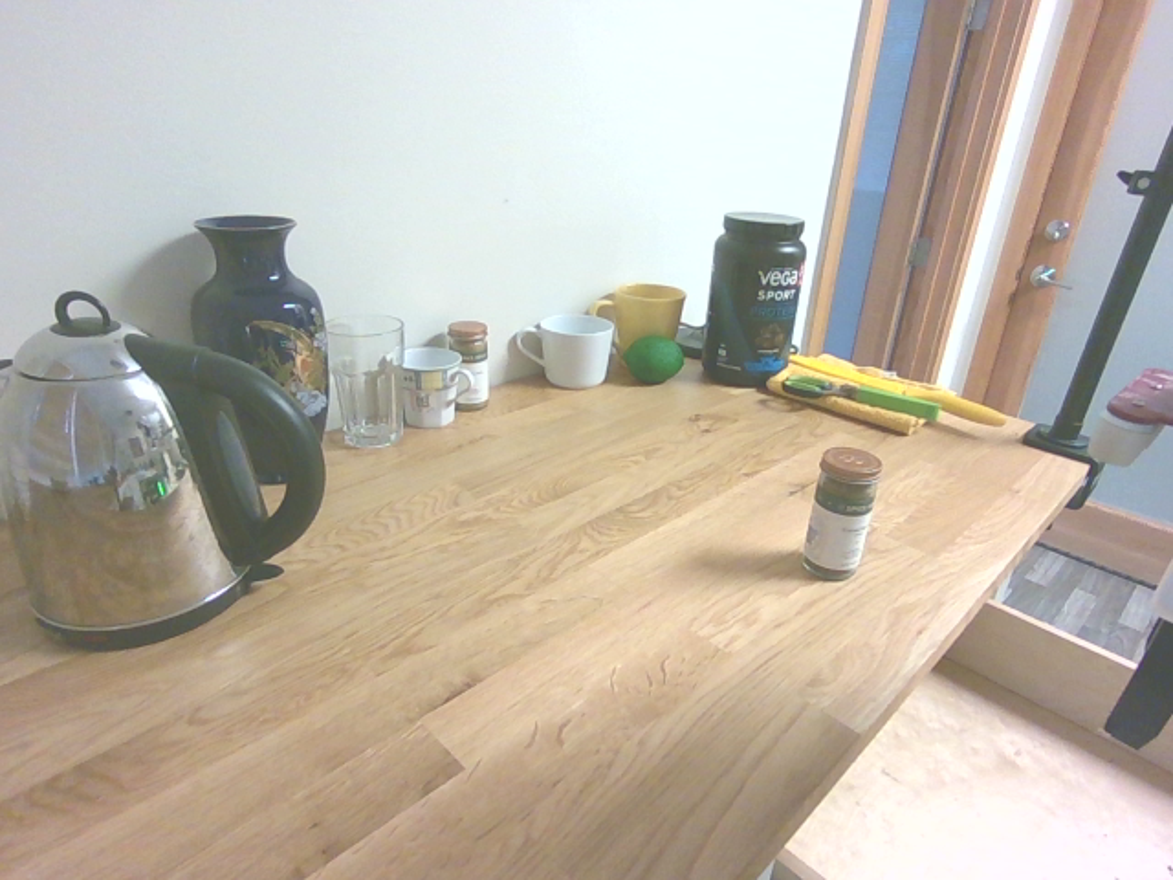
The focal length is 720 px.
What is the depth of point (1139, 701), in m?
0.368
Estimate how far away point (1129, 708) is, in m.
0.373
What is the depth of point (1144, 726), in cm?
37.1
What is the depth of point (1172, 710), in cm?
35.8
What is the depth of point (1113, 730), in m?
0.385
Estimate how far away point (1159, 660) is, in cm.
35.3
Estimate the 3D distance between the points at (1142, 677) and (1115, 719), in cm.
3.5
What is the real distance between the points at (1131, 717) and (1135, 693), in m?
0.016
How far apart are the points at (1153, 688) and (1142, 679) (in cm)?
0.6
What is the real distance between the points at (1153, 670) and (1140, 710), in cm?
2.8
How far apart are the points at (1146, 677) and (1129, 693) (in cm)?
1.5
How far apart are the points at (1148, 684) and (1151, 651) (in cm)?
2.1
